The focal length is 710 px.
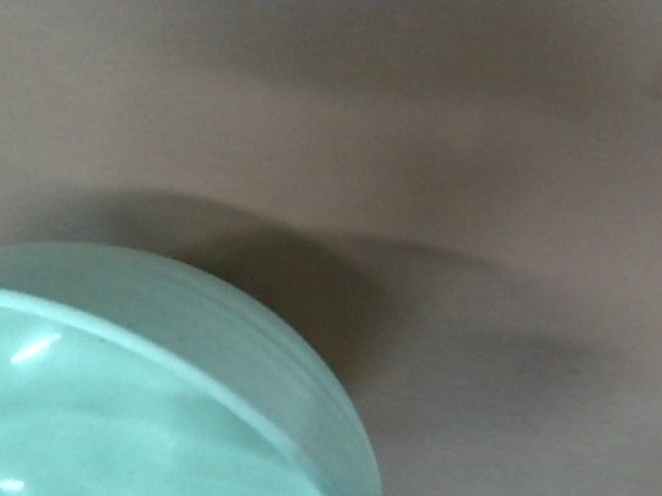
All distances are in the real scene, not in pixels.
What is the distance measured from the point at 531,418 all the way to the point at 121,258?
4.23 inches

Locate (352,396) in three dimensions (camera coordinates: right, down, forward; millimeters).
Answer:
(6, 41, 192)

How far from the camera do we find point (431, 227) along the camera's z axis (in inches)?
6.33

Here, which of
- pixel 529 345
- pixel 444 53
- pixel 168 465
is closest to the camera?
pixel 444 53

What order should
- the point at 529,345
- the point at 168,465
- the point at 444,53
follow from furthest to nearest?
the point at 168,465 → the point at 529,345 → the point at 444,53

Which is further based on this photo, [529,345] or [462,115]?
[529,345]

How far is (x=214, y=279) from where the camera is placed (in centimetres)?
14.5

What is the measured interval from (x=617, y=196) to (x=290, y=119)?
0.239ft

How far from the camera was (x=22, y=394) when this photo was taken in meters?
0.182

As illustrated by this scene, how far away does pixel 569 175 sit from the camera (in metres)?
0.145

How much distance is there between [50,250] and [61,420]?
0.218ft

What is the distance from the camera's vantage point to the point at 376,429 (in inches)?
7.67

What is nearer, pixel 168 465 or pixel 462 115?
pixel 462 115

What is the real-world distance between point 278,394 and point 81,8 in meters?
0.097

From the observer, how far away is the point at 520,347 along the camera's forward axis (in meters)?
0.168

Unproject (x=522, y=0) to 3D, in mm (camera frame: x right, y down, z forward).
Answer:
(37, -47, 133)

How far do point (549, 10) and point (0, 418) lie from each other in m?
0.157

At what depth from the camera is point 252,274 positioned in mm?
182

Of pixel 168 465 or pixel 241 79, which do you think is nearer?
pixel 241 79

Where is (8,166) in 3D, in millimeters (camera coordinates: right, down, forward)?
(-80, -20, 190)

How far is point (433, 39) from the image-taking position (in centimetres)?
14.2

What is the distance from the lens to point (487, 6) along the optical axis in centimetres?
13.5

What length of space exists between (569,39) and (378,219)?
0.058 meters
